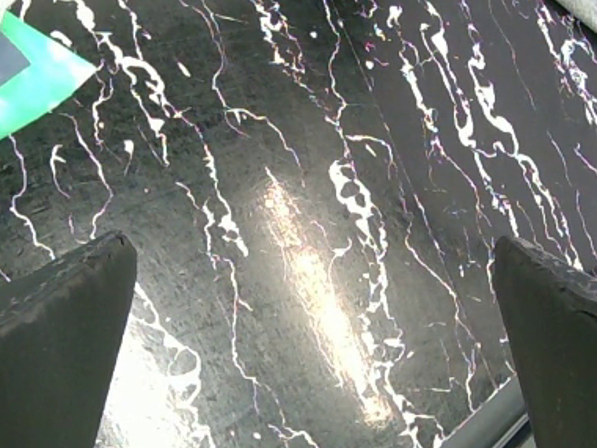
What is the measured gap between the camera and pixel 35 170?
31.3 cm

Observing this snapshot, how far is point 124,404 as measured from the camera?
1.054ft

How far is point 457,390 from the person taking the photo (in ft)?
1.43

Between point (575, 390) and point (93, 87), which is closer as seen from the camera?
point (575, 390)

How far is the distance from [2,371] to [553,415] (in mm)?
94

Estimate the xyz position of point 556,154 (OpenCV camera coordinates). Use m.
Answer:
(0.231, -0.062, 0.534)

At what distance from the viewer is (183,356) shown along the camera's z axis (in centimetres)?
33.9

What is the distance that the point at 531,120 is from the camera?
52.3 centimetres

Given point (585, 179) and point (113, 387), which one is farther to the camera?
point (585, 179)

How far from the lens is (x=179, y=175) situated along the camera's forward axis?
13.84 inches

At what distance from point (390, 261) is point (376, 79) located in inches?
5.19

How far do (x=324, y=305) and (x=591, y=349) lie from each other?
0.962 ft

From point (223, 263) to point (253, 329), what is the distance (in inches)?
1.65

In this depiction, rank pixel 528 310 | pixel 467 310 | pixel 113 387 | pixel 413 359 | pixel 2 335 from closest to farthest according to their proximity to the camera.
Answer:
pixel 2 335, pixel 528 310, pixel 113 387, pixel 413 359, pixel 467 310

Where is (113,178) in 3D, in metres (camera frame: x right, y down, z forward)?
(-0.099, -0.025, 0.333)

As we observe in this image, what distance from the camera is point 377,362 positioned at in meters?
0.40

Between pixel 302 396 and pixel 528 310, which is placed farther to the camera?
pixel 302 396

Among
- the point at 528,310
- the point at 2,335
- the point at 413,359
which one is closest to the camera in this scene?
the point at 2,335

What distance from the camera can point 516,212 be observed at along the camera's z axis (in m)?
0.49

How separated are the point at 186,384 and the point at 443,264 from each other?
0.20 metres

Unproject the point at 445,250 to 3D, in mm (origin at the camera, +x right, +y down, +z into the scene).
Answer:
(108, 19, 448)

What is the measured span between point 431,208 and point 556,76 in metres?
0.22

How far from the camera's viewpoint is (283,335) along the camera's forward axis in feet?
1.22
